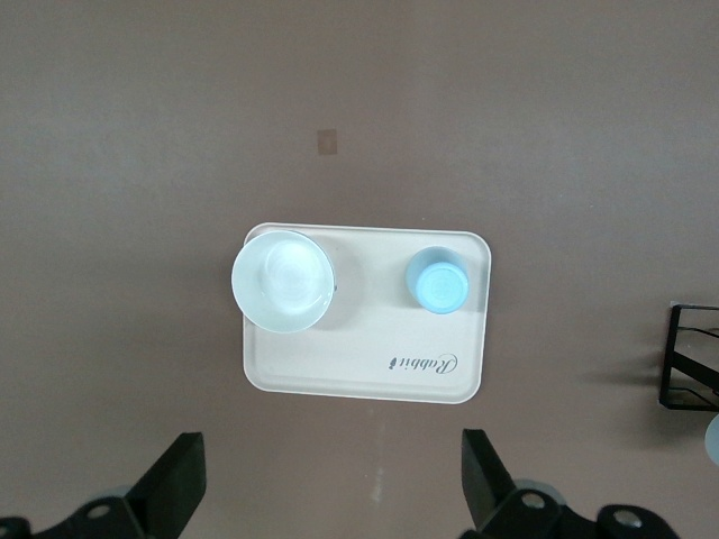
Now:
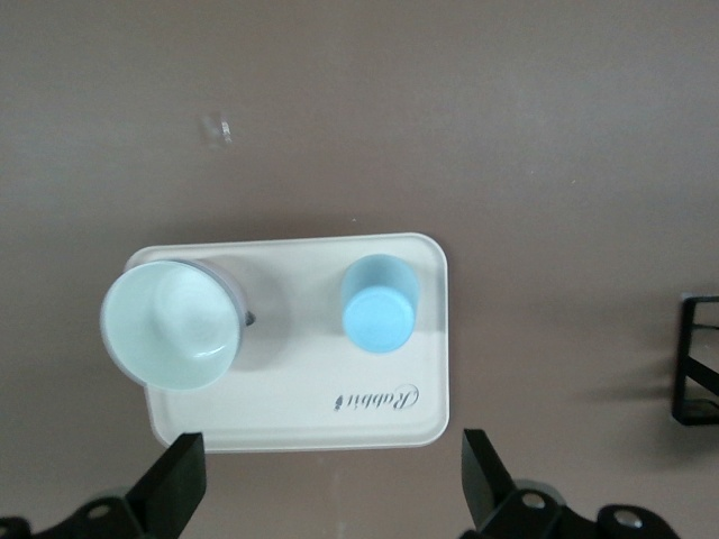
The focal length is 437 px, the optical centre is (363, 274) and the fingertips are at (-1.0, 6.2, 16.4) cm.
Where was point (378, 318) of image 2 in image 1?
[443, 284]
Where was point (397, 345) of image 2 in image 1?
[453, 309]
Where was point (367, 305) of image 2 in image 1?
[437, 275]
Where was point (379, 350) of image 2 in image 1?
[440, 312]
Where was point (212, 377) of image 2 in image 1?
[302, 326]
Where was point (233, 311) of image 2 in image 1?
[325, 277]
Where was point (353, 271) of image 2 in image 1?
[419, 256]
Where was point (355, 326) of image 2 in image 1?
[426, 289]
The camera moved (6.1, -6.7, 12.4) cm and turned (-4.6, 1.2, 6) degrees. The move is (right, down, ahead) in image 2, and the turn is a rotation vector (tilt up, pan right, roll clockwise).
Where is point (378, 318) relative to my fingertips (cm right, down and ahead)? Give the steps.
Same point in image 1: (443, 284)
Lens distortion: small
Corrected for the turn = (443, 284) rotated by (4.6, -1.2, -6) degrees = (433, 241)
Shift in y = 241 - 318 = -77 px
Pixels from centre = 241 - 274 = -33 px
Depth = (focal length * move down - pixels from centre * move ahead) / shift = (437 * (-6.7) - (-33) * 12.4) / (-77) = (-2927.9 - (-409.2)) / (-77) = -2518.7 / (-77) = 32.7 cm
Right of the camera = (x - centre x) * depth / focal length = (378 - 363) * 32.7 / 437 = 1.1 cm
Down from the camera = (y - centre y) * depth / focal length = (318 - 274) * 32.7 / 437 = 3.3 cm
Offset = (right, down, depth) - fingertips = (1.1, 3.3, 32.7) - (-1.0, 6.2, 16.4) = (2.1, -2.9, 16.3) cm
Between the fingers? no
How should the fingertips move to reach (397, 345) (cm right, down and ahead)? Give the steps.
Same point in image 1: (453, 309)
Lens distortion: small
Corrected for the turn = (453, 309) rotated by (4.6, -1.2, -6) degrees = (445, 265)
Shift in y = 265 - 345 = -80 px
Pixels from centre = 265 - 274 = -9 px
Depth = (focal length * move down - pixels from centre * move ahead) / shift = (437 * (-6.7) - (-9) * 12.4) / (-80) = (-2927.9 - (-111.6)) / (-80) = -2816.3 / (-80) = 35.2 cm
Right of the camera = (x - centre x) * depth / focal length = (397 - 363) * 35.2 / 437 = 2.7 cm
Down from the camera = (y - centre y) * depth / focal length = (345 - 274) * 35.2 / 437 = 5.7 cm
Offset = (right, down, depth) - fingertips = (2.7, 5.7, 35.2) - (-1.0, 6.2, 16.4) = (3.7, -0.5, 18.8) cm
Between the fingers? no
